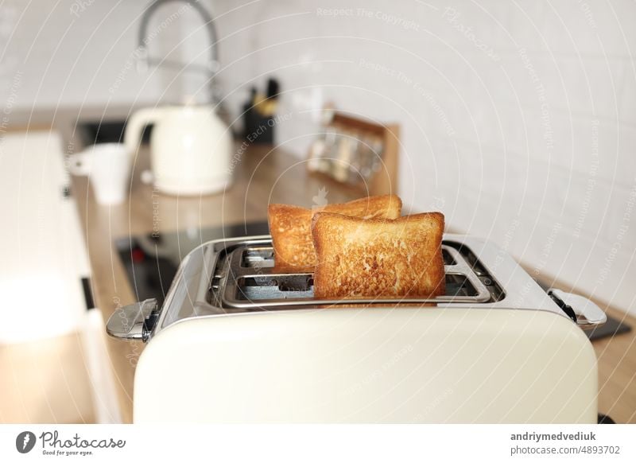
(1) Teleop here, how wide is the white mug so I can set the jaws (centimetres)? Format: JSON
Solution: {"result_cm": 9.7}
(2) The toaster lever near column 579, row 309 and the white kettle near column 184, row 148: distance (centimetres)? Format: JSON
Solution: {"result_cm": 80.3}
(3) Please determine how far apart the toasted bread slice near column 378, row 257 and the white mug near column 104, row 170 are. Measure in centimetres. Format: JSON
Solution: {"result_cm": 71.9}
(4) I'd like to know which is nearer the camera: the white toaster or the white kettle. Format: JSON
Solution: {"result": "white toaster"}
